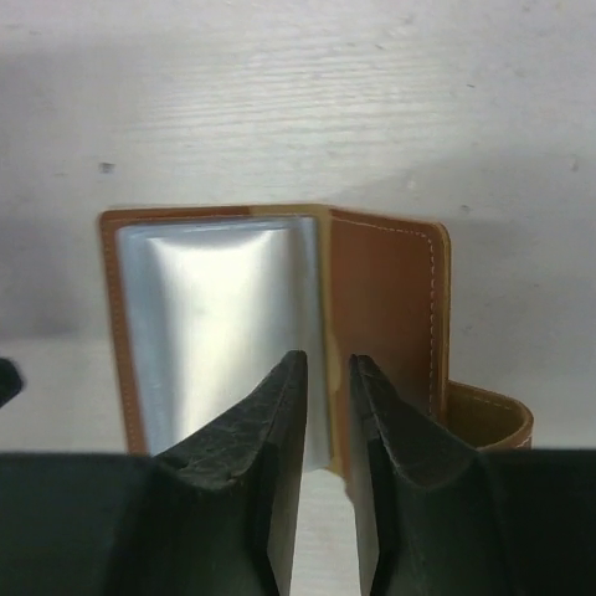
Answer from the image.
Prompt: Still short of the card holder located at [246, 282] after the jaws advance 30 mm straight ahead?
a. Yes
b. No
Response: a

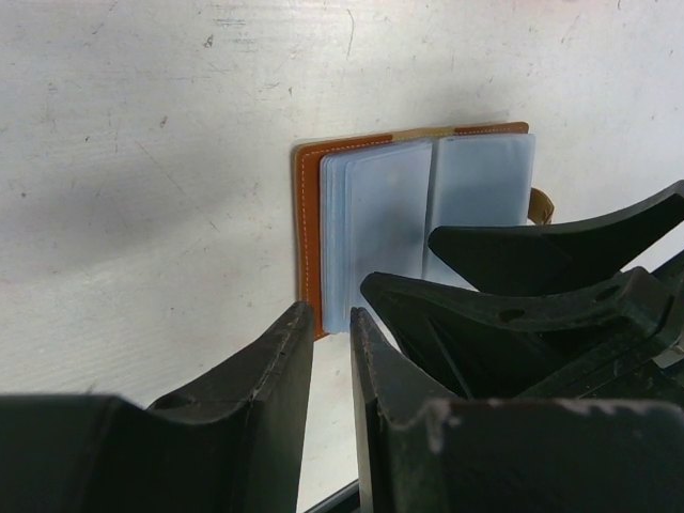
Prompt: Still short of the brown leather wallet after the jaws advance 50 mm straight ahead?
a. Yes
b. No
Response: a

